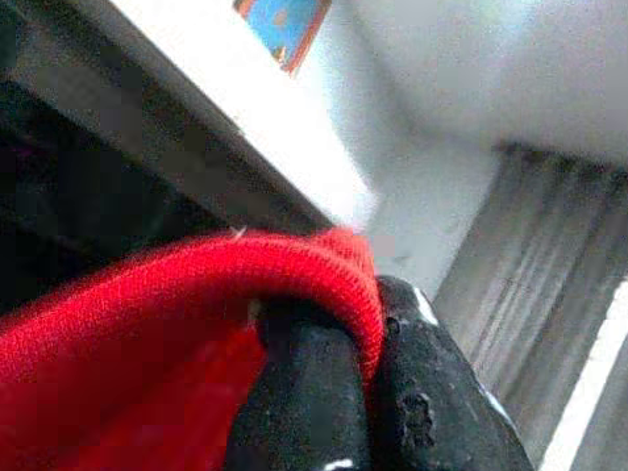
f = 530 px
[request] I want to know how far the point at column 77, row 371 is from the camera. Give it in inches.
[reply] 3.2
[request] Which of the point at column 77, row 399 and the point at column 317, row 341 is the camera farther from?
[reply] point at column 77, row 399
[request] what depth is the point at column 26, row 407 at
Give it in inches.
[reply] 3.3
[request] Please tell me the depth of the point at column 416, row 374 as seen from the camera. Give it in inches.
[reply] 2.5
